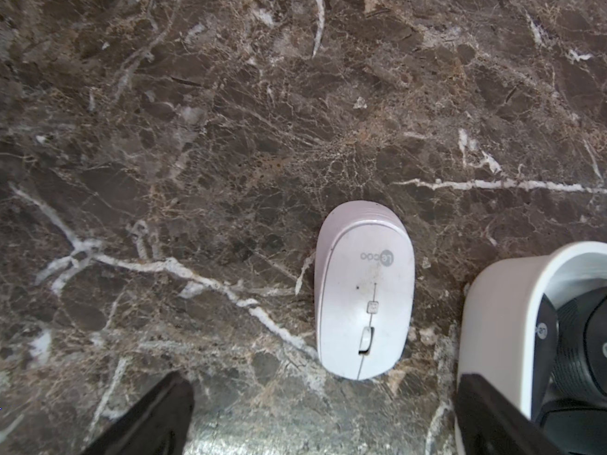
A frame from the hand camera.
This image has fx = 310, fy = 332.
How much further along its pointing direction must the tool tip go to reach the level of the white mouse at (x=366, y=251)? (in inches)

3.3 in

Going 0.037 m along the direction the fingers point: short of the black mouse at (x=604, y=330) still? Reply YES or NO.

YES

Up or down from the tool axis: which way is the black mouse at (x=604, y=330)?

Down

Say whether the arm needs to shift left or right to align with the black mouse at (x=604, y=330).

Right

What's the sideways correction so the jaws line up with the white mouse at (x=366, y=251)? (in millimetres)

23 mm to the right

